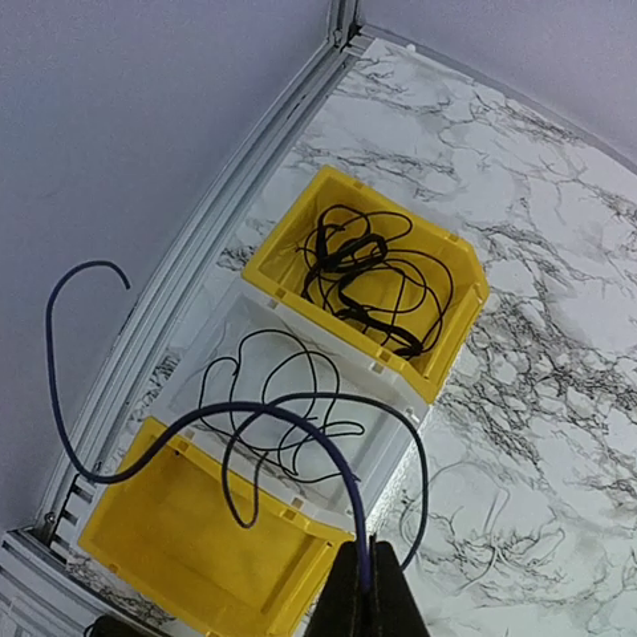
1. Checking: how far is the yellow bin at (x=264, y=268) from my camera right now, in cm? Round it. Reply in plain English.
The camera depth at the yellow bin at (x=264, y=268) is 34 cm.
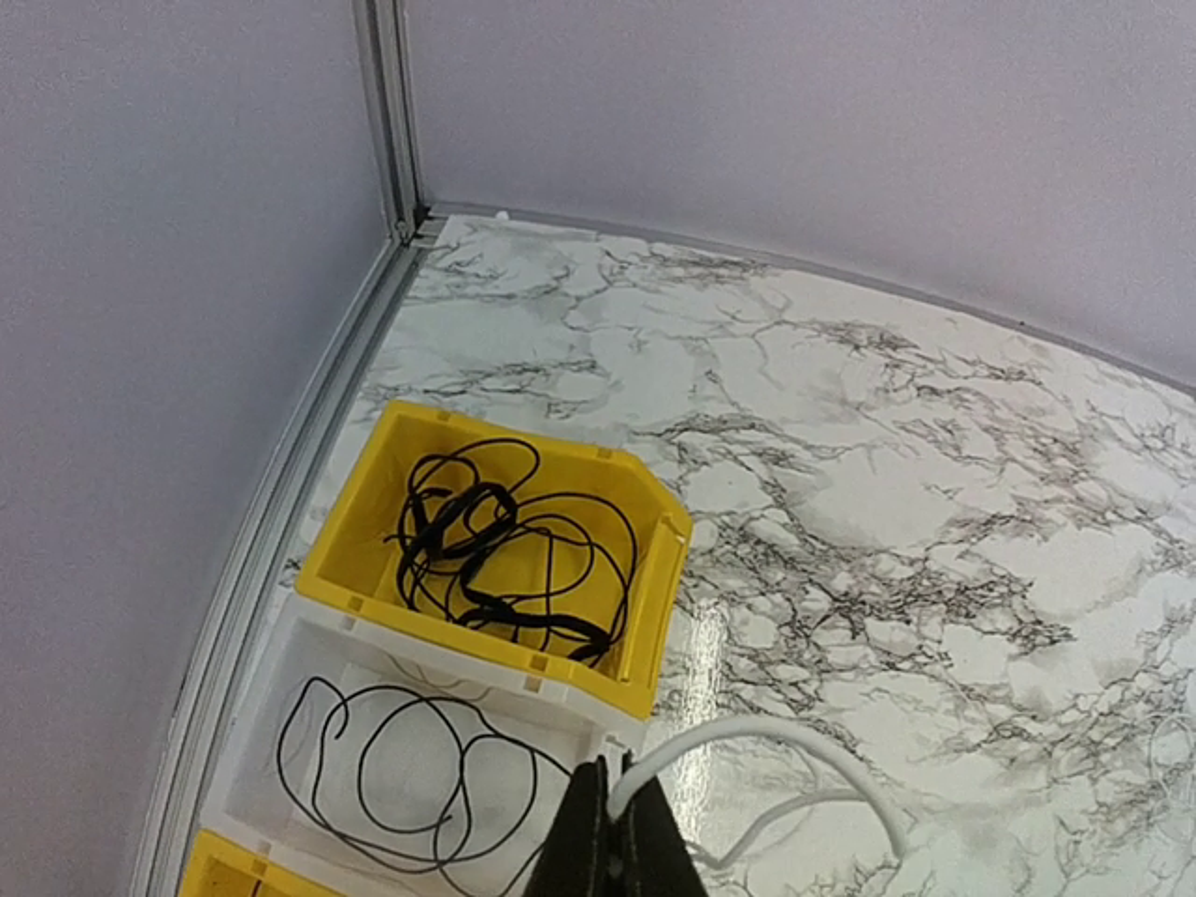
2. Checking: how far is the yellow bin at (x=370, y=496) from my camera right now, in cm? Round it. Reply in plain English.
The camera depth at the yellow bin at (x=370, y=496) is 32 cm.
